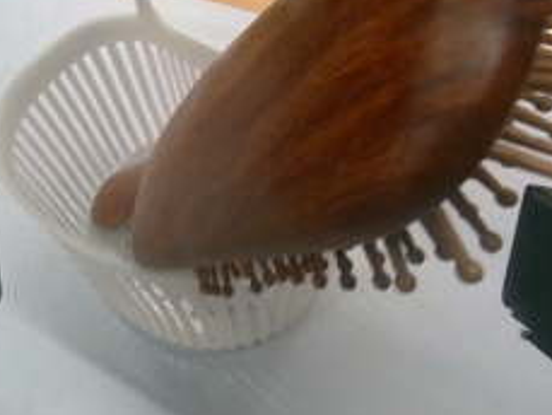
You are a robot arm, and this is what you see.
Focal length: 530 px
What's the camera's distance to the wooden hairbrush located at <367, 90>, in millimeters?
66 millimeters.
What's the camera's distance to point <174, 80>, in millimeters?
233 millimeters.
What's the camera's distance to point <357, 319>, in millimeters?
239 millimeters.
What's the camera's distance to point <80, 59>, in millimeters?
222 millimeters.
What's the camera's distance to point <22, 225>, in millimeters?
273 millimeters.
What's the camera's distance to point <227, 42>, in millimeters?
339 millimeters.
